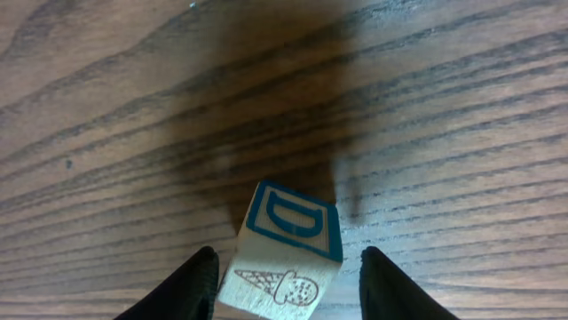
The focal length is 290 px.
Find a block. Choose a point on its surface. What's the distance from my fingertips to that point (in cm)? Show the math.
Where the fingertips would meet: at (282, 262), depth ≈ 9.5 cm
Block: at (282, 269), depth ≈ 7.9 cm
Forward = object depth - fingertip depth = 7.9 - 9.5 = -1.6 cm
Right of the fingertips ≈ 0.0 cm
Down from the fingertips ≈ -0.4 cm
Total distance = sqrt(forward^2 + right^2 + down^2) = sqrt((-1.6)^2 + 0.0^2 + (-0.4)^2) = 1.6 cm
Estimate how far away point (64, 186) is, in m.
0.114
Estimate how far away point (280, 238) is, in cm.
7.7
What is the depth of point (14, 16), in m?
0.089
